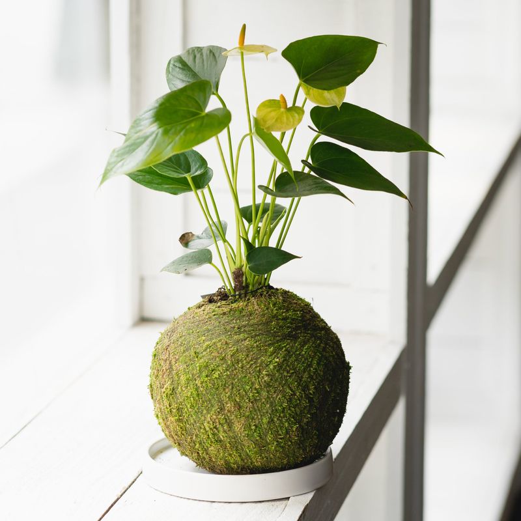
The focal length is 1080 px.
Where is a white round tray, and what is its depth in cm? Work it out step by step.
Position in the image: (227, 486)
Opposite edges: (142, 473), (325, 483)
Apparent size = sqrt((325 - 142)**2 + (483 - 473)**2) = 183 px
Physical size ~ 14.3 cm
Depth = focal length * physical size / apparent size = 1080 * 14.3 / 183 = 84.4 cm
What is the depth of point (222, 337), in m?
0.811
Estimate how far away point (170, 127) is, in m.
0.708
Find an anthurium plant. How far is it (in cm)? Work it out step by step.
Position in the image: (251, 325)
Opposite edges: (238, 471), (271, 48)
Apparent size = sqrt((271 - 238)**2 + (471 - 48)**2) = 424 px
Physical size ~ 31.9 cm
Depth = focal length * physical size / apparent size = 1080 * 31.9 / 424 = 81.3 cm
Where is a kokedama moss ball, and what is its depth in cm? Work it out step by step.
Position in the image: (249, 384)
Opposite edges: (150, 388), (347, 378)
Apparent size = sqrt((347 - 150)**2 + (388 - 378)**2) = 197 px
Physical size ~ 14.9 cm
Depth = focal length * physical size / apparent size = 1080 * 14.9 / 197 = 81.7 cm
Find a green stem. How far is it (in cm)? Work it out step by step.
Position in the image: (251, 138)
Opposite edges: (241, 52), (254, 230)
Apparent size = sqrt((254 - 241)**2 + (230 - 52)**2) = 178 px
Physical size ~ 13.5 cm
Depth = focal length * physical size / apparent size = 1080 * 13.5 / 178 = 81.9 cm
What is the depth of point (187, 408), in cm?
80.8
